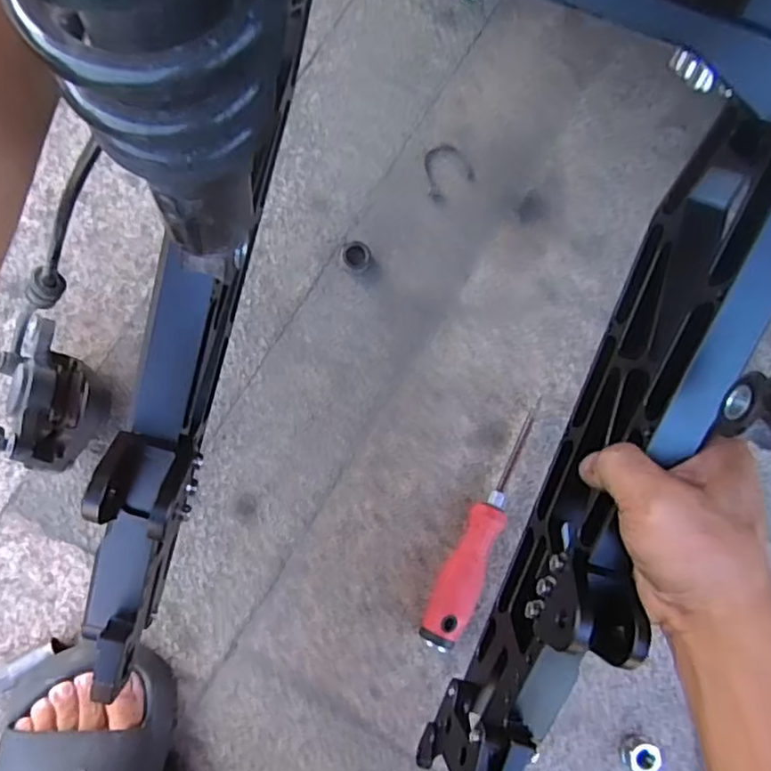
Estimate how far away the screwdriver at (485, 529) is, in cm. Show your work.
Edges: (528, 409), (433, 648)
Physical size across the line of sight ≈ 19.5 cm
Size in pixels = √((528 - 433)² + (648 - 409)²) = 257 px
Focal length ≈ 650 px
Distance from the camera = focal length × physical size / size in pixels = 650 × 19.5 / 257 = 49.3 cm
